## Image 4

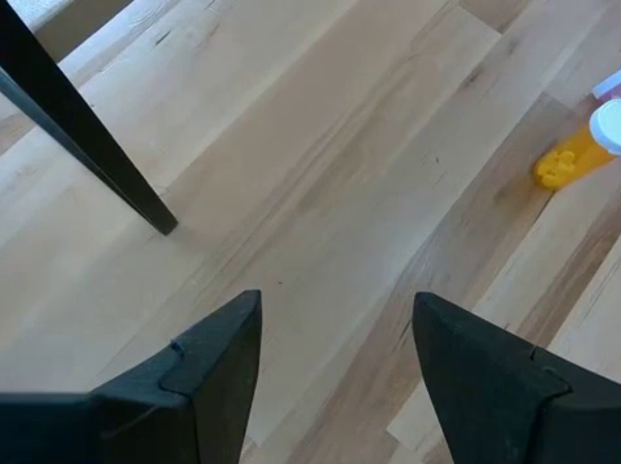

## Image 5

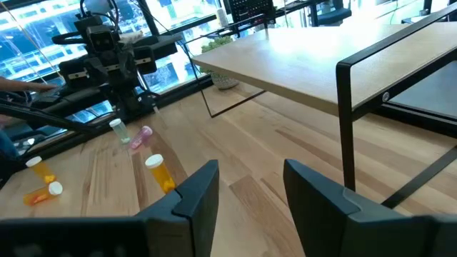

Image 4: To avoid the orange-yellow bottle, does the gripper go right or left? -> left
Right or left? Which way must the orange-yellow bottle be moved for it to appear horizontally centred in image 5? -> right
